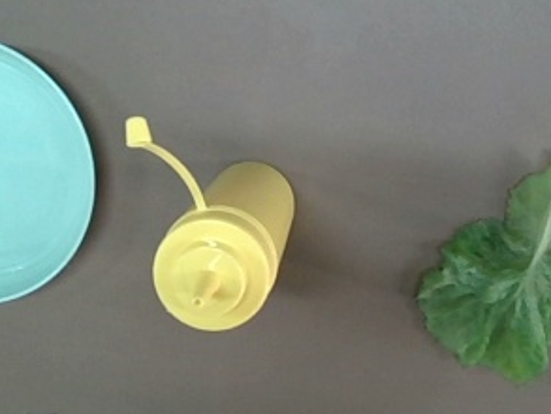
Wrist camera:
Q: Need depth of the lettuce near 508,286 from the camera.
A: 51.0cm
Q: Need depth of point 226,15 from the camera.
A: 51.0cm
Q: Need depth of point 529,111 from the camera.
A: 49.7cm
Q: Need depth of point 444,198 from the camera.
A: 52.0cm
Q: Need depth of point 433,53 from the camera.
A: 49.6cm
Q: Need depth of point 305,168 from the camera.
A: 52.8cm
